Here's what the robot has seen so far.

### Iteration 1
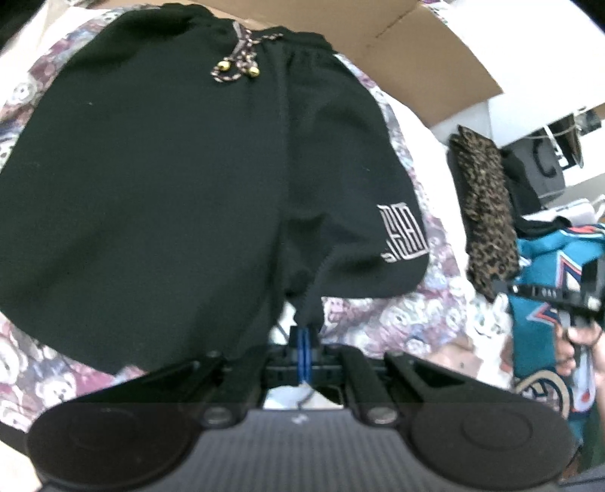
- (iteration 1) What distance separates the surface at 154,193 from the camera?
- 17.0 cm
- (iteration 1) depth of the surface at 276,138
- 23.7 cm

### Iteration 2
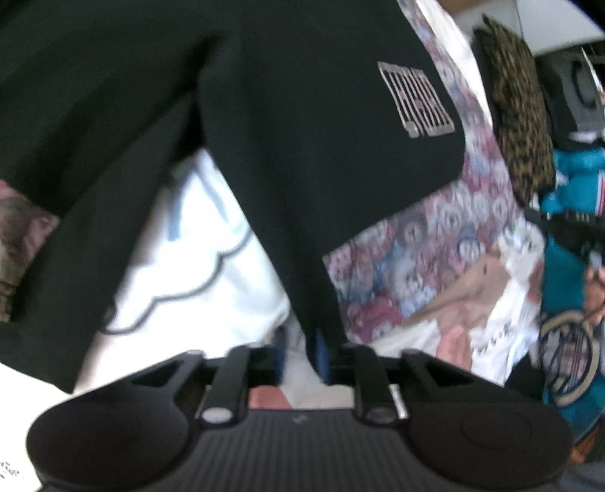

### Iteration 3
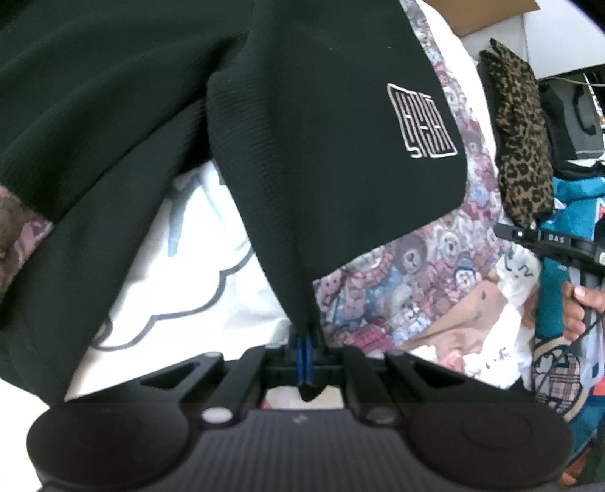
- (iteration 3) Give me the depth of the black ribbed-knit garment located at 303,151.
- 14.9 cm
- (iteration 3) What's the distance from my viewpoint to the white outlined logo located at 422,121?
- 22.7 cm

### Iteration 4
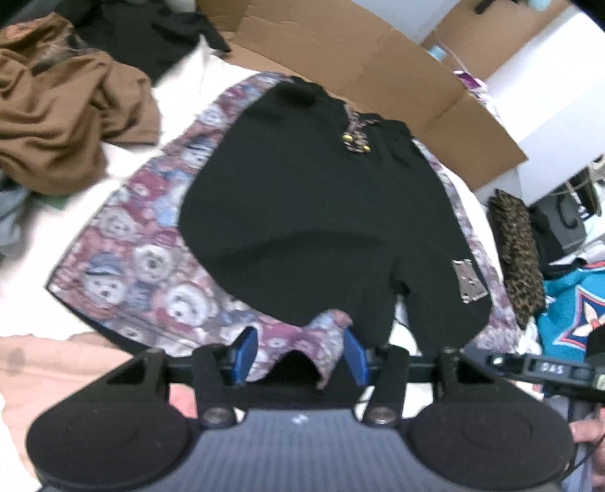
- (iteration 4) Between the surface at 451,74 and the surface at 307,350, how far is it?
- 64.3 cm
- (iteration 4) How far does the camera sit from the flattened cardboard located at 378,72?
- 50.4 cm
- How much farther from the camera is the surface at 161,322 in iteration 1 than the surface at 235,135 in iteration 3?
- 3.4 cm
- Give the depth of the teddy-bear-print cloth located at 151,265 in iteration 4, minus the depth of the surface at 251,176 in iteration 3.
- 9.0 cm
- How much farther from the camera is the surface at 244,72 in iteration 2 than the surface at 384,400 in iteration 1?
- 5.0 cm
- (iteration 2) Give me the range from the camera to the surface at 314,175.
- 15.0 cm
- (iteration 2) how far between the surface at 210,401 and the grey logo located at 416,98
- 27.4 cm
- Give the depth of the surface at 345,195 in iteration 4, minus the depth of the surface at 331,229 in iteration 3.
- 20.0 cm
